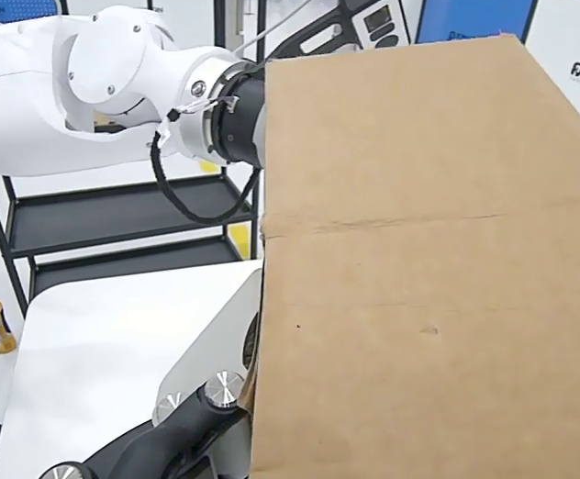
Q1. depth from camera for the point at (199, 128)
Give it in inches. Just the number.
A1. 11.8

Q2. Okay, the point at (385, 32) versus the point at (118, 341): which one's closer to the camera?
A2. point at (385, 32)

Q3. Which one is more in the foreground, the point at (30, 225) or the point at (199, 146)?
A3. point at (199, 146)

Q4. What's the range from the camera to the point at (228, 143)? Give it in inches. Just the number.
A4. 11.9

